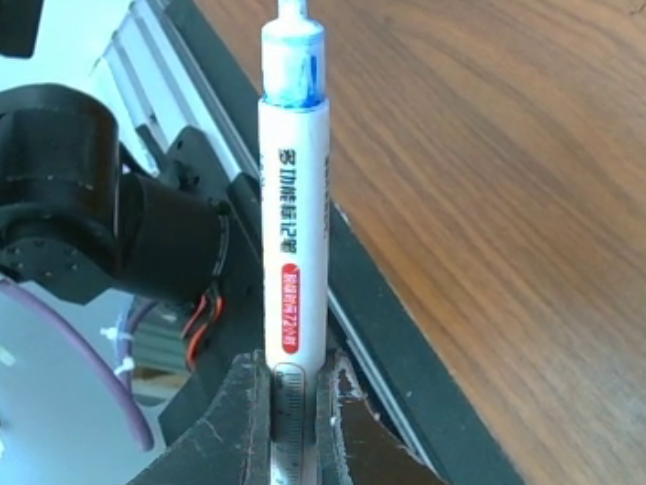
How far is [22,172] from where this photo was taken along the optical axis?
0.992 feet

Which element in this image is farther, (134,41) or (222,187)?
(134,41)

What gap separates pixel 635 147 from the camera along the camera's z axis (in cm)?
26.0

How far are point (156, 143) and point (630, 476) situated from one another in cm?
34.8

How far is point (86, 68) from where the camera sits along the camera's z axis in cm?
62.6

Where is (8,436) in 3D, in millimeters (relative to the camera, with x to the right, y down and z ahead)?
(-248, 152, 548)

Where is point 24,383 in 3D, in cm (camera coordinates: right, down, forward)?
(-23.5, 11.1, 55.2)

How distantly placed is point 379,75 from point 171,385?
8.19 inches

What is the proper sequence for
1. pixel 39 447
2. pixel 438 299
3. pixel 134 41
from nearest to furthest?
pixel 438 299, pixel 39 447, pixel 134 41

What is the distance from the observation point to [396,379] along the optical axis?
0.306 metres

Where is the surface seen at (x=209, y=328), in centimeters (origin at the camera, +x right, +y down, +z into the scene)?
(-6.2, 4.7, 38.7)

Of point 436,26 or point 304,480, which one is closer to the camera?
point 304,480

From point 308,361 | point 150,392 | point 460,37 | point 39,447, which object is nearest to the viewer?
point 308,361

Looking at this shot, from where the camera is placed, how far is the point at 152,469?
88 mm

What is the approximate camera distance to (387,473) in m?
0.087

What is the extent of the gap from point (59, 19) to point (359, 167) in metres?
0.361

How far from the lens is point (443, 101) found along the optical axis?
333mm

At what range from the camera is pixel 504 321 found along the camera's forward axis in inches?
10.89

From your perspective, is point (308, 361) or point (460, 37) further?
point (460, 37)

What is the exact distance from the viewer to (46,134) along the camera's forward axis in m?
0.313

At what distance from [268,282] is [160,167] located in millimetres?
366

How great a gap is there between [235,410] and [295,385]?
0.076 feet

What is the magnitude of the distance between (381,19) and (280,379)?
289mm
